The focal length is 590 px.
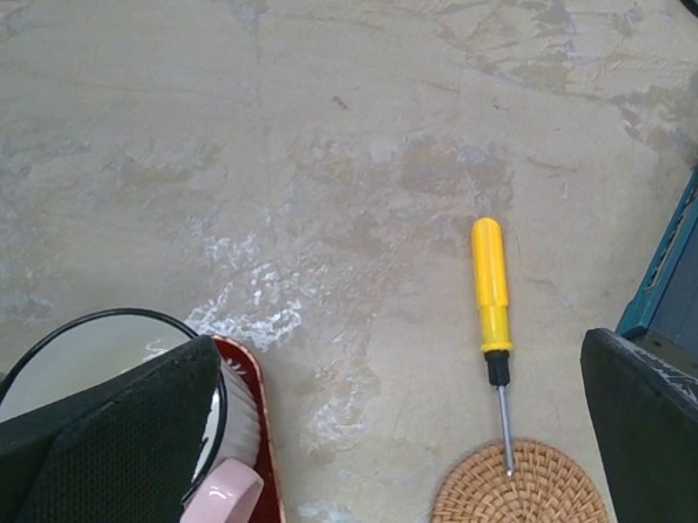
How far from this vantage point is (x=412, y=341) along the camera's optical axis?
0.345m

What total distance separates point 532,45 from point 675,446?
0.369 meters

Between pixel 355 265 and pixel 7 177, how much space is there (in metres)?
0.221

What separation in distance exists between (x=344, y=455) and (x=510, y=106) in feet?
0.804

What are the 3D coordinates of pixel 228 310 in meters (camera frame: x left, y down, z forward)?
(0.068, 0.028, 0.358)

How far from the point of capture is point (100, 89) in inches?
16.06

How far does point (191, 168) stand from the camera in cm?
38.7

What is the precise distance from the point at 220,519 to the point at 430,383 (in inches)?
5.57

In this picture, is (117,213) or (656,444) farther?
(117,213)

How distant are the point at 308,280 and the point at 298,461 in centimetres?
10.2

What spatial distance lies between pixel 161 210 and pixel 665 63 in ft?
1.168

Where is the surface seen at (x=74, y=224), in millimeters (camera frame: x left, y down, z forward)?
(162, -23, 380)

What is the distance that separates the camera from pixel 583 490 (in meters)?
0.309

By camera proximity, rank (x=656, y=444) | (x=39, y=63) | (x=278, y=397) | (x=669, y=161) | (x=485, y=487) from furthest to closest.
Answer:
(x=39, y=63), (x=669, y=161), (x=278, y=397), (x=485, y=487), (x=656, y=444)

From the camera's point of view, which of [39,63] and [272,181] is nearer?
[272,181]

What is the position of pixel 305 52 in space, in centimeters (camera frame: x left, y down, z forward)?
(2.8, -14.3, 40.8)

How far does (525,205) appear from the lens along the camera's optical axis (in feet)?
1.196

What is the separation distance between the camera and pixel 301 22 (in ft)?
1.363

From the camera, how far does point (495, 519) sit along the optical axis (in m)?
0.309

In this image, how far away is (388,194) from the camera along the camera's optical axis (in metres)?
0.373

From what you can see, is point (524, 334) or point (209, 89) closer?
point (524, 334)

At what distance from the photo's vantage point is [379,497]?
0.321 meters

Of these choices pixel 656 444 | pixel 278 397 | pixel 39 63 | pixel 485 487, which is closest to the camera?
pixel 656 444
